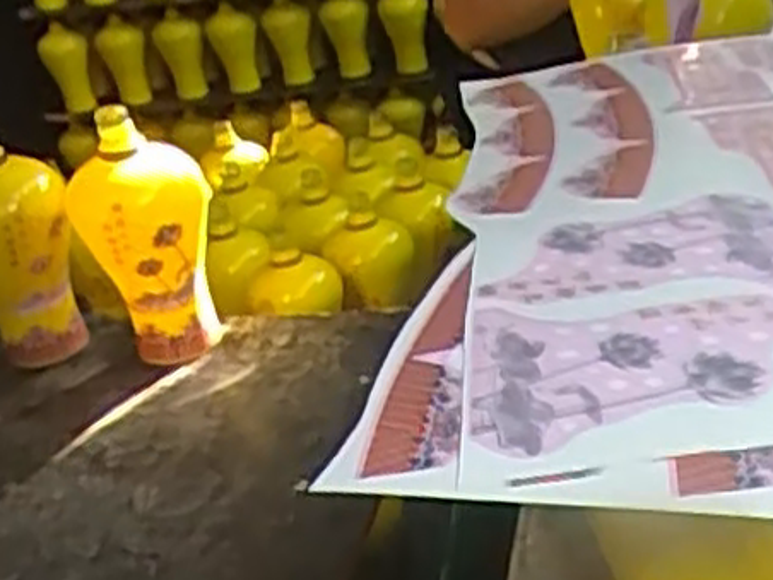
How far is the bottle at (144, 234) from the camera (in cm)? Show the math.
Edge pixels: (94, 113), (215, 345)
Actual size ≈ 21.4 cm
Apparent size = √((215 - 94)² + (345 - 113)²) = 262 px
Focal length ≈ 1160 px
Distance from the camera = focal length · actual size / apparent size = 1160 · 21.4 / 262 = 94.7 cm
